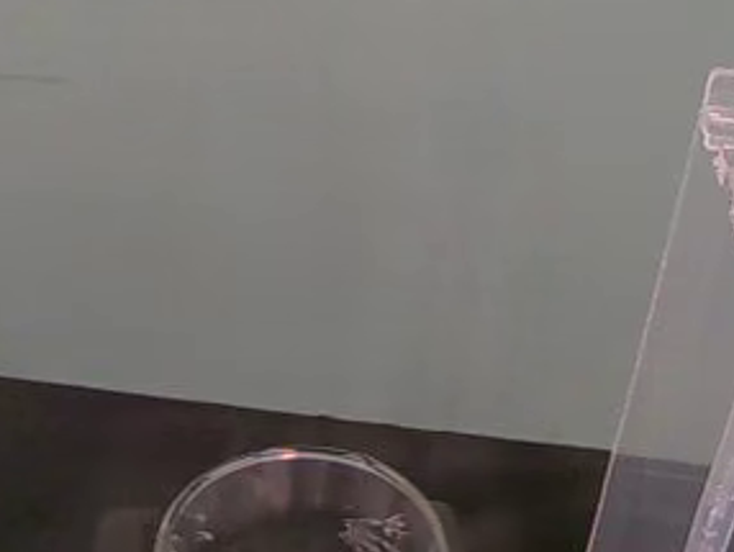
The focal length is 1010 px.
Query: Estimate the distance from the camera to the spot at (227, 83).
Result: 71.3 centimeters.
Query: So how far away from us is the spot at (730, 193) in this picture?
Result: 21.6 centimeters.
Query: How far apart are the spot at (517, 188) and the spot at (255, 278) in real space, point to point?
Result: 21.8 centimeters.
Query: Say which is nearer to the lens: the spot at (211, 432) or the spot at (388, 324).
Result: The spot at (211, 432).
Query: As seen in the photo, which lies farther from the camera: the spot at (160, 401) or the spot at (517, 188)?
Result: The spot at (517, 188).
